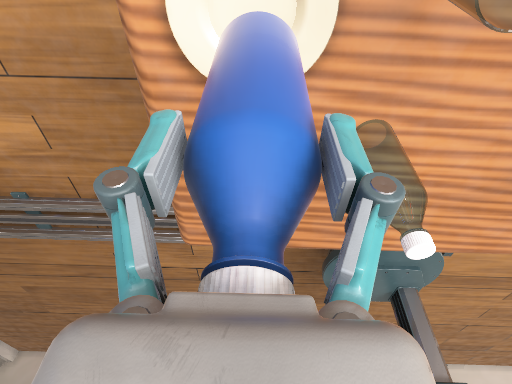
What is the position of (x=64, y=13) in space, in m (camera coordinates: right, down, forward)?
(-0.474, -0.442, 0.730)

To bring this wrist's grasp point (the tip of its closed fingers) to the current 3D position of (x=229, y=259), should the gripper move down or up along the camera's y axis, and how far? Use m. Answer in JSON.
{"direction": "down", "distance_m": 0.041}

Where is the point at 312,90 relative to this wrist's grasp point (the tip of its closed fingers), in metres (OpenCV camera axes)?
(0.075, -0.112, 0.250)

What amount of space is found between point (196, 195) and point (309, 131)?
0.182 feet

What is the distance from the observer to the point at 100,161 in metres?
1.067

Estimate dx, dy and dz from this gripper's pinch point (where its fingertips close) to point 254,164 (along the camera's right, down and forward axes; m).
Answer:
(0.001, 0.010, -0.026)

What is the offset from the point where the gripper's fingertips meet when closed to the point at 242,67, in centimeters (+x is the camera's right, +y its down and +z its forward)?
(-0.5, -4.2, 1.3)

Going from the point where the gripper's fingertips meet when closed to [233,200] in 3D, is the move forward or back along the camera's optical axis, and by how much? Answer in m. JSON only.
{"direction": "back", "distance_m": 0.029}

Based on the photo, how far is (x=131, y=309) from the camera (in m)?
0.067

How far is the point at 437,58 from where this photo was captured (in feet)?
1.157

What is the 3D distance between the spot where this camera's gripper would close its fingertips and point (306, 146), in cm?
2.6

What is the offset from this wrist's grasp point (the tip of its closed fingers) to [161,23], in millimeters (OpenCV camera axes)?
(-105, -169, 198)

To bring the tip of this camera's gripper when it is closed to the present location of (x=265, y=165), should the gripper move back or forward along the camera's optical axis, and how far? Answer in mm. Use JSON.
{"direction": "back", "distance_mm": 25}

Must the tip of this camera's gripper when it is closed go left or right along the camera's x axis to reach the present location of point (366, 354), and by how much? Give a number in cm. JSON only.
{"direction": "right", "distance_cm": 2.1}

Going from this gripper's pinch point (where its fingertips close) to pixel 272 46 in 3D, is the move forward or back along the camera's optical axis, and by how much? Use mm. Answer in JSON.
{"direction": "forward", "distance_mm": 36}

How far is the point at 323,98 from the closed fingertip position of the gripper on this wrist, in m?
0.292

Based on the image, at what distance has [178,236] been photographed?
1323mm

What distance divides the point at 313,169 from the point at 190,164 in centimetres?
5.2

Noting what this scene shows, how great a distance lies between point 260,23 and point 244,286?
17.8 centimetres

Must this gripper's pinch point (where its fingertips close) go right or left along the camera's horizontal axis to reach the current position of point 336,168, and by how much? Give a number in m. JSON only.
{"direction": "right", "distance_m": 0.032}
